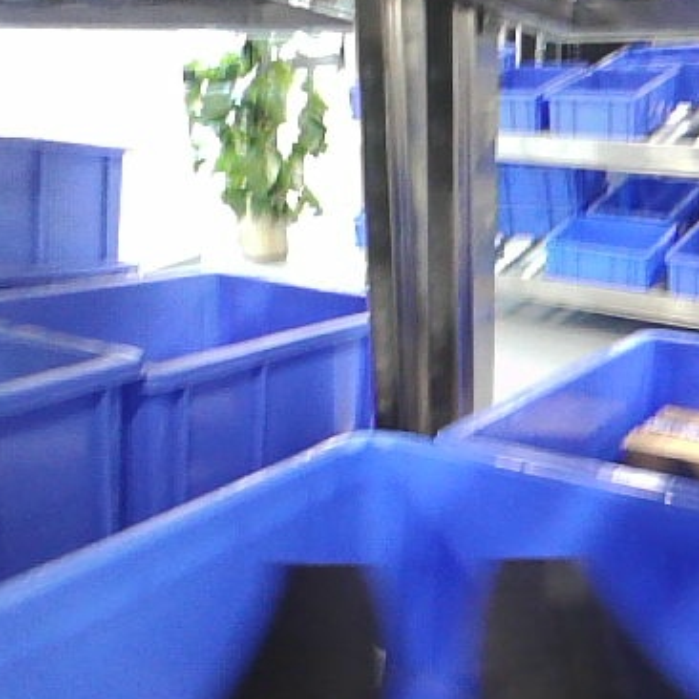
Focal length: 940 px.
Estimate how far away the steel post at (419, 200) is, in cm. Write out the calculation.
Actual size ≈ 12.1 cm
Edges: (365, 203), (495, 197)
Apparent size = √((495 − 365)² + (203 − 197)²) = 130 px
Distance from the camera = focal length × actual size ÷ apparent size = 940 × 12.1 ÷ 130 = 87.5 cm
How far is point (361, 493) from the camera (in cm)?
59.1
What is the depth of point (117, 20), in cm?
107.2
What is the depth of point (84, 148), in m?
1.144
